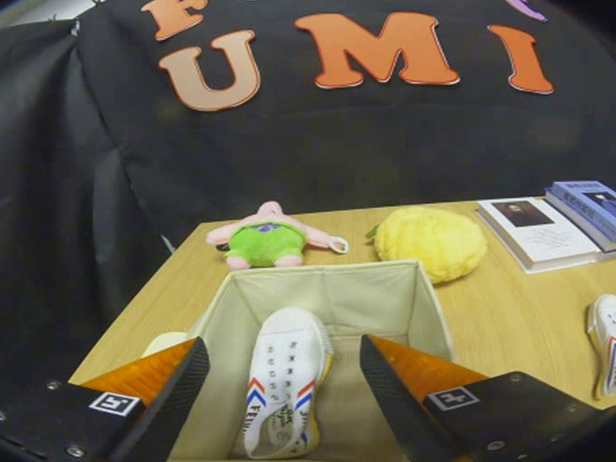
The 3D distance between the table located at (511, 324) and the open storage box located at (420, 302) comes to 20.7 cm.
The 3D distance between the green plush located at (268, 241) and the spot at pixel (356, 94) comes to 46.4 cm.
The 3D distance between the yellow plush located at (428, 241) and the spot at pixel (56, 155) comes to 98.6 cm.
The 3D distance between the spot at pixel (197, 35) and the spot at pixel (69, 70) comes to 46.4 cm.
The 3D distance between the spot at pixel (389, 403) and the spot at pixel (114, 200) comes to 97.6 cm.
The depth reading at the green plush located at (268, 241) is 48.9 cm.
